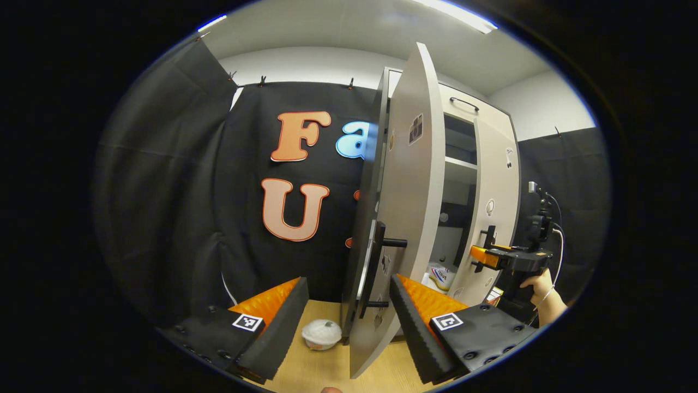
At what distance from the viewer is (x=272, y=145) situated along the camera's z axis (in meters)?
0.741

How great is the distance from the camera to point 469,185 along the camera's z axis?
69.9 centimetres

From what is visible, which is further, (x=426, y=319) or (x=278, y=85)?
(x=278, y=85)

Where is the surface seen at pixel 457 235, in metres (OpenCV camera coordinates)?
(0.530, 0.203, 0.708)

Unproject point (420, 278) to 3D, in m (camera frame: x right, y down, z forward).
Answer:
(0.071, 0.088, 0.143)

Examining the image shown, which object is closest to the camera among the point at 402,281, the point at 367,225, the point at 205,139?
the point at 402,281

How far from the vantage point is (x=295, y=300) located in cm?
10.5

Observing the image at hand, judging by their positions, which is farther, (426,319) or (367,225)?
(367,225)

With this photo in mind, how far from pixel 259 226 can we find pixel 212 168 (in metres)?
0.389

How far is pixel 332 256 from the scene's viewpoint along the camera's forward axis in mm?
777

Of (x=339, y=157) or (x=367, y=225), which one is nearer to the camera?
(x=367, y=225)

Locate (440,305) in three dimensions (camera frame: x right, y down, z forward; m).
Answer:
(0.060, 0.080, 0.082)

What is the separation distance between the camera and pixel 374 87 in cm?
85.3

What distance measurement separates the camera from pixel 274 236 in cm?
75.3

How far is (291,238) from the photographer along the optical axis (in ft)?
2.492

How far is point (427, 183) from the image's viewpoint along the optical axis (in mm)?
147

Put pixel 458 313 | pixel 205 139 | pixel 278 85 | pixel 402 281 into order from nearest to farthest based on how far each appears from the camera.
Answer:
1. pixel 458 313
2. pixel 402 281
3. pixel 205 139
4. pixel 278 85

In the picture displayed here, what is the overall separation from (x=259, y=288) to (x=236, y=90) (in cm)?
131.6

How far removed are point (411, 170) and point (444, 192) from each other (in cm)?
61.2

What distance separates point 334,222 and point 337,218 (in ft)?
0.085

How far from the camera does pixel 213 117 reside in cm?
55.0

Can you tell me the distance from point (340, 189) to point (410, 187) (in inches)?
22.73

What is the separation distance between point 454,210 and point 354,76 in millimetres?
1089
